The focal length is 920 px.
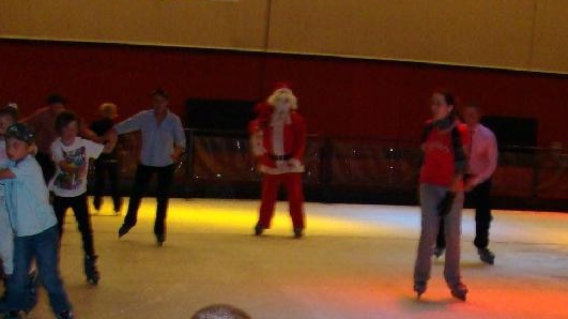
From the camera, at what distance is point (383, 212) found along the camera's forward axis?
15.2 metres

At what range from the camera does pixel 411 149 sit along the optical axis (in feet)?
55.1

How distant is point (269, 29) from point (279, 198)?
5120 millimetres

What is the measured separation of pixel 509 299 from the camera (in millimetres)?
7623

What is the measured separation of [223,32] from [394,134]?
4762 millimetres

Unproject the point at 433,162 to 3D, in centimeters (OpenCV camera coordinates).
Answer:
(117, 2, 713)

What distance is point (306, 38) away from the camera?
20467 millimetres

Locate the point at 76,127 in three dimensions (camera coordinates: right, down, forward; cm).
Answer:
(-152, -23, 676)

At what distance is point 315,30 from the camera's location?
67.1 ft

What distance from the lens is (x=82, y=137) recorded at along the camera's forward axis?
284 inches

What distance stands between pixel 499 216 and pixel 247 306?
30.6 ft

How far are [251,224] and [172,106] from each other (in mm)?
8504

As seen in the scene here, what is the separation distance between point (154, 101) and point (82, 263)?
2053mm

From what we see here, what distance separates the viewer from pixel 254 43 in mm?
20247

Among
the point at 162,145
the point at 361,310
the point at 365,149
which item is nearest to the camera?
the point at 361,310

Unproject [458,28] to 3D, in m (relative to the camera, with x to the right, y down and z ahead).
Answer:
(4.02, -3.02, 21.04)

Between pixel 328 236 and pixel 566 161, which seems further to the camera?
pixel 566 161

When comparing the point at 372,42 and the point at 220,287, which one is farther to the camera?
the point at 372,42

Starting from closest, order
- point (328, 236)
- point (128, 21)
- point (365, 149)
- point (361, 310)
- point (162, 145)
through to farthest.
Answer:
point (361, 310) → point (162, 145) → point (328, 236) → point (365, 149) → point (128, 21)

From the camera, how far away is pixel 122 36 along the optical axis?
65.0 ft

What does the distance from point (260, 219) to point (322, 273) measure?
102 inches

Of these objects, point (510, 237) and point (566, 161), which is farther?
point (566, 161)

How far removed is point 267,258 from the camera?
931 cm
